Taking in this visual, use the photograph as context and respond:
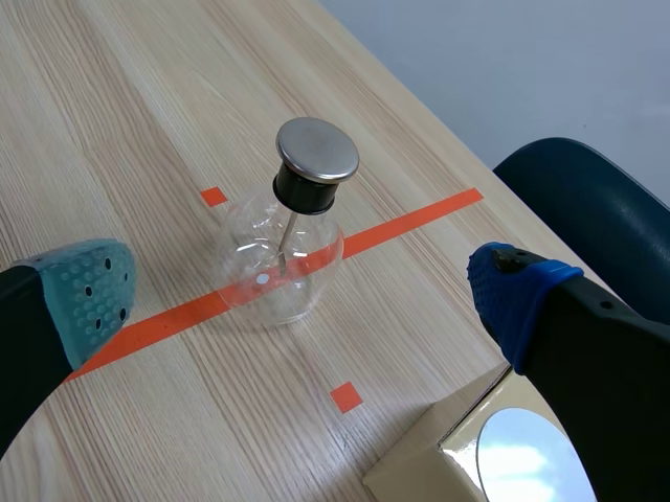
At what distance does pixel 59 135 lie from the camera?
0.372 meters

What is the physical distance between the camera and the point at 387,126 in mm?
562

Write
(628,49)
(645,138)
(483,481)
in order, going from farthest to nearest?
(645,138) → (628,49) → (483,481)

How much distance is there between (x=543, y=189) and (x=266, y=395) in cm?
47.6

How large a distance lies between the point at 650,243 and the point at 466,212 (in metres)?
0.247

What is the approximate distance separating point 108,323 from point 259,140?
1.270ft

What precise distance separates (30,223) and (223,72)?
30.0cm

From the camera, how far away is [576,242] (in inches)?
21.66

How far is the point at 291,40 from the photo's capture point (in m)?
0.621

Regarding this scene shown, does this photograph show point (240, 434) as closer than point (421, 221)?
Yes

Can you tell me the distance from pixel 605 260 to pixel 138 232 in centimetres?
55.2

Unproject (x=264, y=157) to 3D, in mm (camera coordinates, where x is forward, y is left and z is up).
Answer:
(443, 83, 99)

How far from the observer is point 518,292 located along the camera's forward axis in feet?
0.296

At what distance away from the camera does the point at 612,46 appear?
3.134ft

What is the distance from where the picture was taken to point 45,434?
0.783 ft

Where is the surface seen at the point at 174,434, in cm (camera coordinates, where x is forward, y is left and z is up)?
(26.0, 10.7, -11.9)

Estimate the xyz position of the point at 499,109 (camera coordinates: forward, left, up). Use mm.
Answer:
(1072, -417, 367)

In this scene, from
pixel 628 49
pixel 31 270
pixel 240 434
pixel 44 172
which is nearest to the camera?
pixel 31 270

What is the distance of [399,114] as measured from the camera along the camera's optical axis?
59.0cm

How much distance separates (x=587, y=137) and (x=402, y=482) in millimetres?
1216

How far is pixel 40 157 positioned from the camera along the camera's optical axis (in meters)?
0.352

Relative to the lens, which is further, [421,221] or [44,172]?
[421,221]
